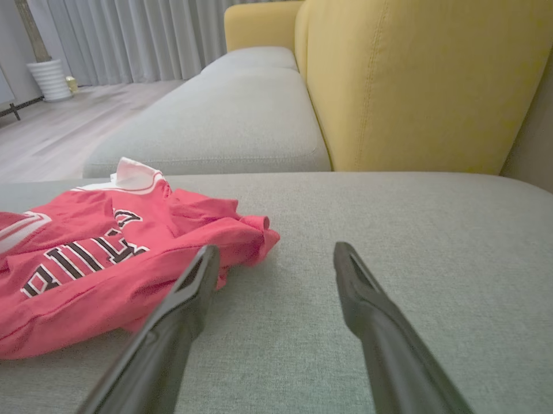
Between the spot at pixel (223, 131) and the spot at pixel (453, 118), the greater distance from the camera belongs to the spot at pixel (223, 131).
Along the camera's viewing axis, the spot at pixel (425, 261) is 0.260m out.
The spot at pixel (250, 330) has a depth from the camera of 0.204m.
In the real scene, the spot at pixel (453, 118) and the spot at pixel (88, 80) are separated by 4.408m, point to point.
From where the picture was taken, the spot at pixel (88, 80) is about 3.646m away.
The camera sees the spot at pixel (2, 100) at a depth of 2.214m.
